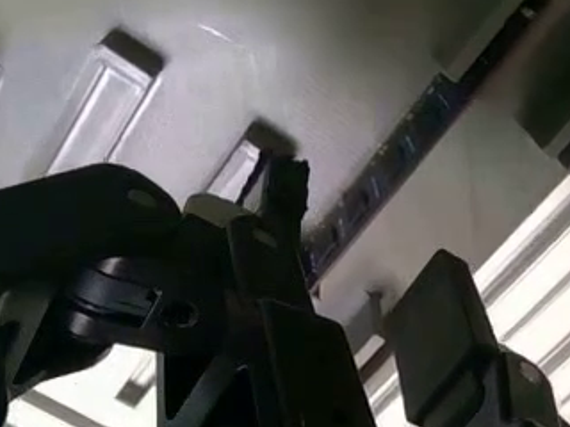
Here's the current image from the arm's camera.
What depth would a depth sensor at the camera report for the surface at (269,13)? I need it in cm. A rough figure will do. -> 20 cm
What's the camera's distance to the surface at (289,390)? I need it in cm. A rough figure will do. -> 8 cm
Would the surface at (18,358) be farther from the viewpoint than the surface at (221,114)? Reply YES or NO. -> NO
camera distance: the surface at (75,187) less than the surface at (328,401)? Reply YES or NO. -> NO
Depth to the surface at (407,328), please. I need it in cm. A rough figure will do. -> 14 cm
